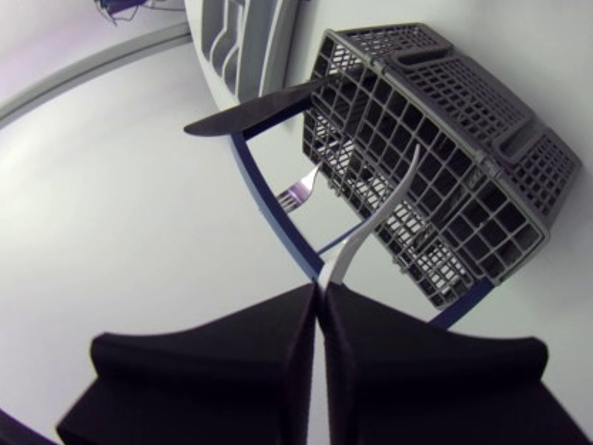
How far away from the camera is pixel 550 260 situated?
9.98 inches

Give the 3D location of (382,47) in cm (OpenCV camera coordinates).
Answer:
(6.5, -13.5, 21.8)

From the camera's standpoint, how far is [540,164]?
18.1 cm

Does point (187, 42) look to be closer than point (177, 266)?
No

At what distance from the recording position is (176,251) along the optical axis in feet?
2.475

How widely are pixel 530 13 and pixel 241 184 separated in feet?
2.568

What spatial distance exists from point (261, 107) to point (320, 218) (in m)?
0.458

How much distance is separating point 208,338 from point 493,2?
301 mm

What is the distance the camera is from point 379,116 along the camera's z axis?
0.228 m

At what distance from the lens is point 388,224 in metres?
0.277

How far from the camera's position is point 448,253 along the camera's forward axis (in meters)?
0.223

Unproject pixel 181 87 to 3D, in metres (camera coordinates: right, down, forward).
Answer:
(-0.424, -0.480, 1.049)

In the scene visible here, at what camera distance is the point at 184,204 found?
821 millimetres

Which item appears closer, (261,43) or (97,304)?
(261,43)

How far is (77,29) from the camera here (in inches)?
48.54

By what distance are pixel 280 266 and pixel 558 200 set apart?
65.3cm

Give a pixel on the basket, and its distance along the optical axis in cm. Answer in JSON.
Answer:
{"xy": [448, 129], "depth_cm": 17.2}
